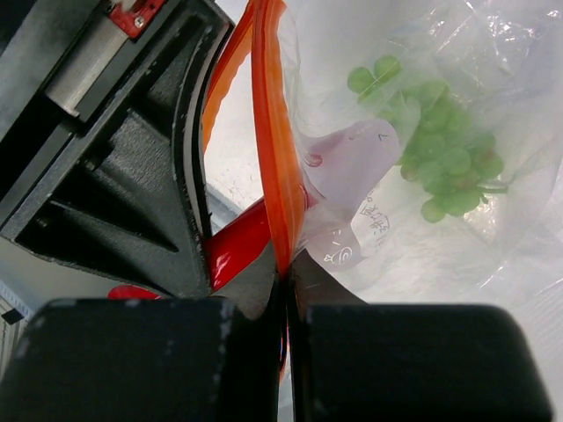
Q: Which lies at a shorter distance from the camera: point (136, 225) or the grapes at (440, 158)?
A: point (136, 225)
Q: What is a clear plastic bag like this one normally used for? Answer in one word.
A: Storage
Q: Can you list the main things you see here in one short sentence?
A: I can see a clear plastic bag with an orange strip, a bunch of green grapes, and black gripper parts.
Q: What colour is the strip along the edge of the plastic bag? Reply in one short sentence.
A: The strip is orange.
